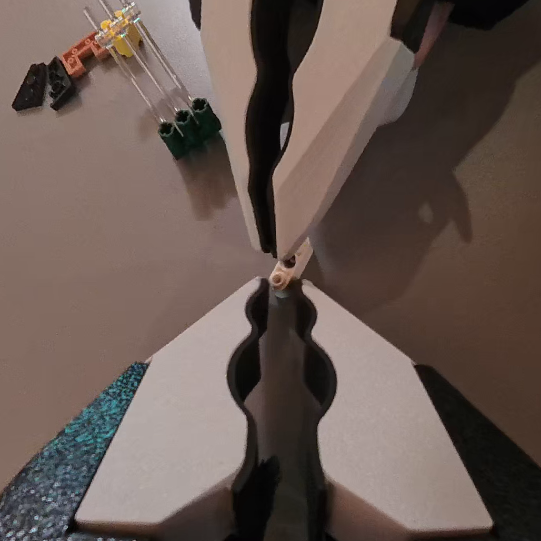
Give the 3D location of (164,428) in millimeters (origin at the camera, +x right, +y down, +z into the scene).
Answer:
(-20, 30, 77)

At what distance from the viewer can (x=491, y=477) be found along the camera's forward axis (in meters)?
0.07

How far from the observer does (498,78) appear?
0.17m

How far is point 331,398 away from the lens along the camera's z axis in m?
0.09

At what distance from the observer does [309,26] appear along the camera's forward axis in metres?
0.14

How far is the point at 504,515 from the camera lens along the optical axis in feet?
0.20

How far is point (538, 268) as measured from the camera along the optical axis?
0.14 m

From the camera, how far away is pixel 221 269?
16.8cm

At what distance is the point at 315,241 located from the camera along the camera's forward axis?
0.529 feet

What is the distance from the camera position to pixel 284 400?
0.465ft

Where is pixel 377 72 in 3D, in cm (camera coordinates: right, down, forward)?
(2.5, -4.5, 10.5)

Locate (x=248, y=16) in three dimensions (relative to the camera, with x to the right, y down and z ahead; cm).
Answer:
(-0.5, -6.5, 12.2)
